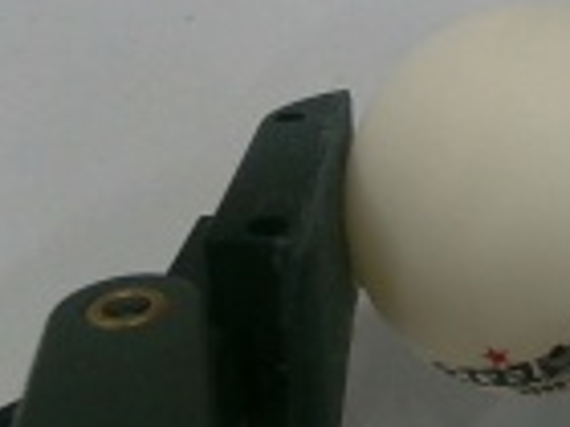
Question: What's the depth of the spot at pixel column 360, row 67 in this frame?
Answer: about 13.6 cm

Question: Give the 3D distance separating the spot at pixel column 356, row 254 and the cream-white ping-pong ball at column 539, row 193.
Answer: about 2.7 cm

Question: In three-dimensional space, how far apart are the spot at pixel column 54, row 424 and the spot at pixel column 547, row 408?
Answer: about 7.1 cm

